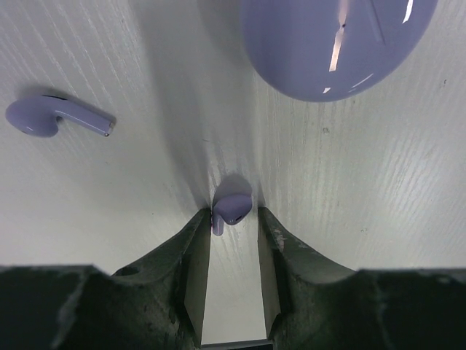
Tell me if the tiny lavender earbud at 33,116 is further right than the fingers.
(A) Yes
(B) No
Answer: B
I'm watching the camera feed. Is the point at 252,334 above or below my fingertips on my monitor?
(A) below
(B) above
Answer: A
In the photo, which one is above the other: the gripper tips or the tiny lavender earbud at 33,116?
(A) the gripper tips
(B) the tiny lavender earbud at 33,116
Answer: B
